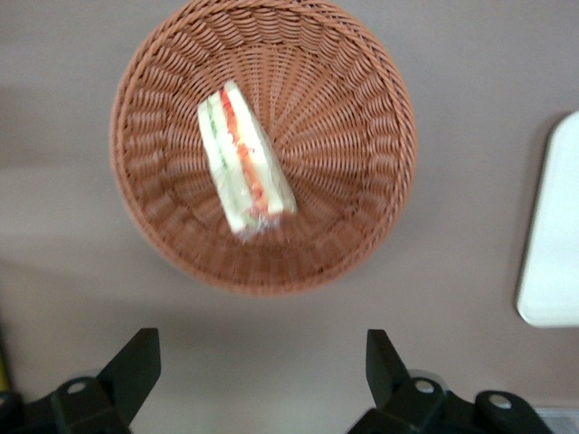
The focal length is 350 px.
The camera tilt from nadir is 17 degrees.
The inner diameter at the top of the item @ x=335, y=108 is 0.275 meters.
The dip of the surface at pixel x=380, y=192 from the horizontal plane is 63 degrees.
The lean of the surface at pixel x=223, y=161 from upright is 45 degrees.
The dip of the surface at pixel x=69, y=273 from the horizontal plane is 0 degrees.
